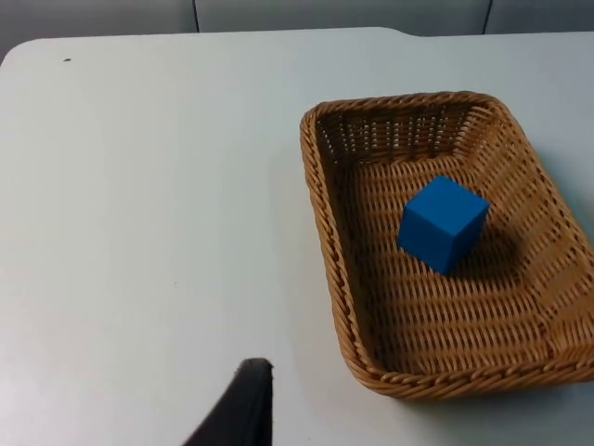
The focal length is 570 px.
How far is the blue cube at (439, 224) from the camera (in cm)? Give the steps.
Physical span ~ 6.9 cm
Edges: (418, 257), (464, 188)
Span in the image = sqrt((464 - 418)**2 + (257 - 188)**2) = 83 px
Distance from the camera = focal length * physical span / span in the image = 570 * 6.9 / 83 = 47.4 cm
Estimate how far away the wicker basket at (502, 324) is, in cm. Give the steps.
Physical span ~ 19.7 cm
Edges: (324, 258), (577, 226)
Span in the image = sqrt((577 - 324)**2 + (258 - 226)**2) = 255 px
Distance from the camera = focal length * physical span / span in the image = 570 * 19.7 / 255 = 44.0 cm
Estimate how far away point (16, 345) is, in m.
0.45
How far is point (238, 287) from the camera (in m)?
0.48
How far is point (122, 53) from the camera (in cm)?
72.2
